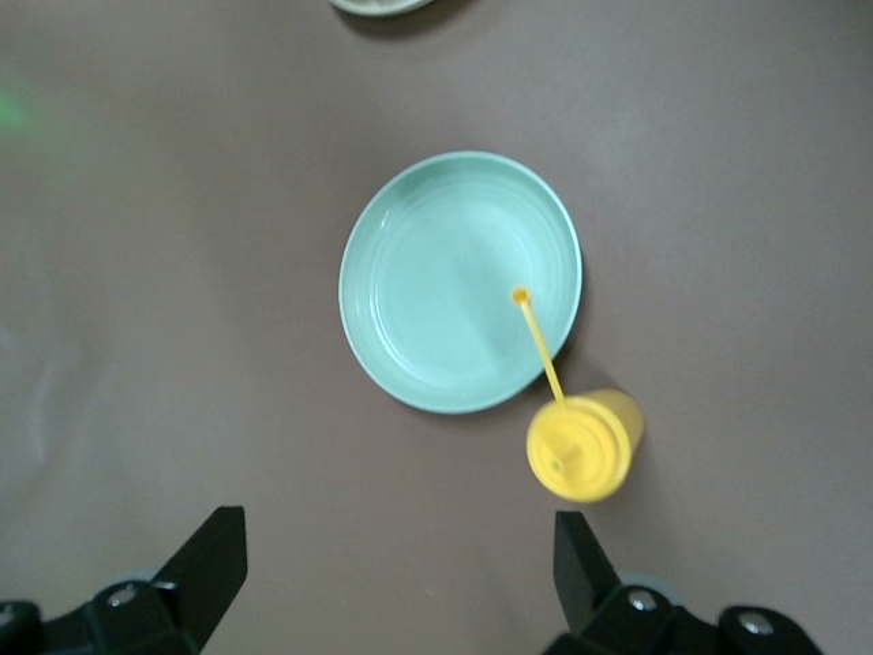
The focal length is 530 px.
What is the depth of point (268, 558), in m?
0.484
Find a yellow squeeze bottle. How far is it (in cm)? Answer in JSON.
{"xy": [584, 444], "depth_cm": 23.1}
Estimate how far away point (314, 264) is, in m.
0.488
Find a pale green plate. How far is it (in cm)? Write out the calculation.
Location: (461, 280)
Opposite edges: (378, 383), (542, 179)
Apparent size = √((542 − 378)² + (383 − 179)²) = 262 px
Actual size ≈ 19.9 cm
Depth = focal length × actual size / apparent size = 530 × 19.9 / 262 = 40.3 cm
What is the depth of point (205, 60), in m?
0.569
